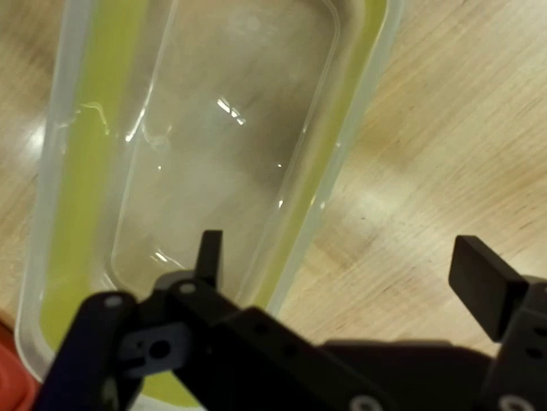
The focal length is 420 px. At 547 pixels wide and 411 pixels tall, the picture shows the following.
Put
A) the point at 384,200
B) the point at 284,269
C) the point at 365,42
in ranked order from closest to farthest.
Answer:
1. the point at 365,42
2. the point at 384,200
3. the point at 284,269

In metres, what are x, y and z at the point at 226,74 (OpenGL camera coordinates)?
(-0.024, 0.067, -0.215)

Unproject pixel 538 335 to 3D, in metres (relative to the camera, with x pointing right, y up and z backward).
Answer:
(0.057, -0.028, -0.092)

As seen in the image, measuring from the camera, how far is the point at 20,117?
0.236 metres

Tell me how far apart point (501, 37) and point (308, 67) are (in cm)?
8.9

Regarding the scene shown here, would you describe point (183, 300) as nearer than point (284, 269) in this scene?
Yes

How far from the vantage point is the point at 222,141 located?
22.7 cm

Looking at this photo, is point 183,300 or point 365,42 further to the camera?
point 365,42

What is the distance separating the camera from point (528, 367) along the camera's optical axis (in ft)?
0.266

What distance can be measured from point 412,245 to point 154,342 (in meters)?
0.164

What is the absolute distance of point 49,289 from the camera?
211 mm

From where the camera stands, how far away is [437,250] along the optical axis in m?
0.232

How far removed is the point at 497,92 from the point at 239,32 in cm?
12.8

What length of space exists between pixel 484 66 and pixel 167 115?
0.523 feet

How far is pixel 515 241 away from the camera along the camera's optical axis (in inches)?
8.89

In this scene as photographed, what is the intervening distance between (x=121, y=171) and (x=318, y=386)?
0.198 metres

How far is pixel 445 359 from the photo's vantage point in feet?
0.305

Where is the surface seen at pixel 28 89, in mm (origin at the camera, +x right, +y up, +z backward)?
(-137, 65, -230)

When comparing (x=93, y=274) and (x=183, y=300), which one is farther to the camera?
(x=93, y=274)

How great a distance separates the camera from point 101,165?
23.2 centimetres

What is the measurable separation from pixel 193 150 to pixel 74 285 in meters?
0.106

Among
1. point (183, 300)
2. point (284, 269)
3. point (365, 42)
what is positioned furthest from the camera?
point (284, 269)

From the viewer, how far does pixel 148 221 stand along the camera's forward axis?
0.248 meters
